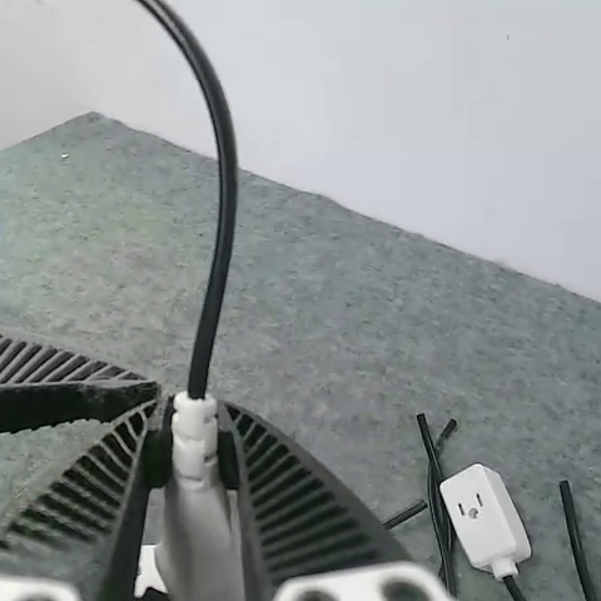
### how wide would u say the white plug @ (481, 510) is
Roughly 3.3 centimeters.

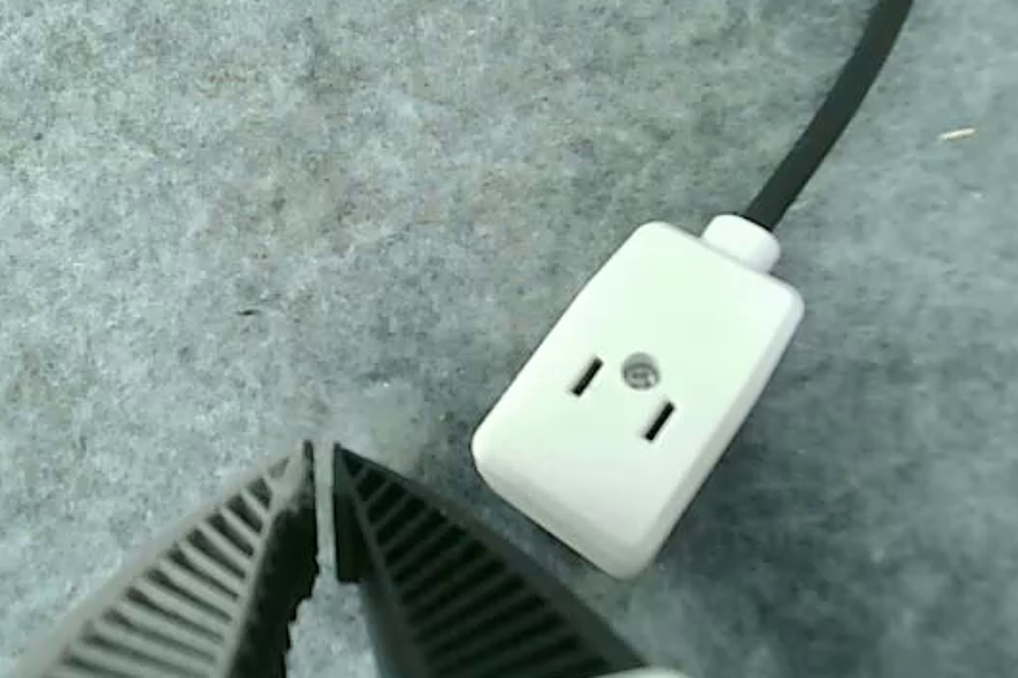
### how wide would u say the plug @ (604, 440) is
Roughly 2.9 centimeters.

